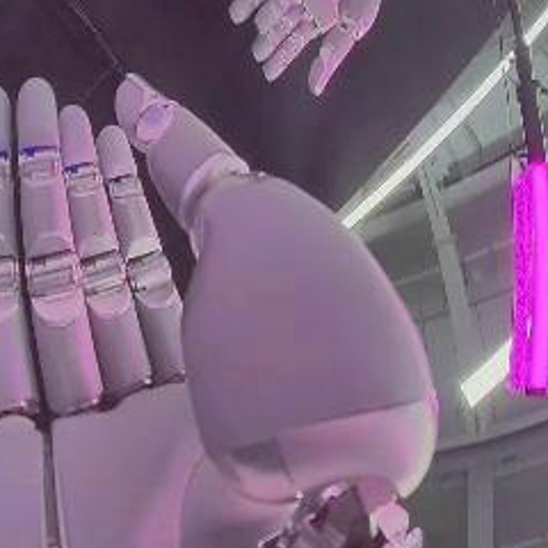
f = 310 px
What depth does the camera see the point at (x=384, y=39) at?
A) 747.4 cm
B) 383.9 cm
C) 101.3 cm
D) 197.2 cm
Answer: C)
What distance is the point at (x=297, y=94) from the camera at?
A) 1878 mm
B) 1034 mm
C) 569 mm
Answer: B)
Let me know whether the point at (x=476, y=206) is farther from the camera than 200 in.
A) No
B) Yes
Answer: A)
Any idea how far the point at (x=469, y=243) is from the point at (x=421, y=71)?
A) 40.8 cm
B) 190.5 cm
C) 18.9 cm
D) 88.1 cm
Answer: B)
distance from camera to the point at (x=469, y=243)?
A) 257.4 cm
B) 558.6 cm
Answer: A)
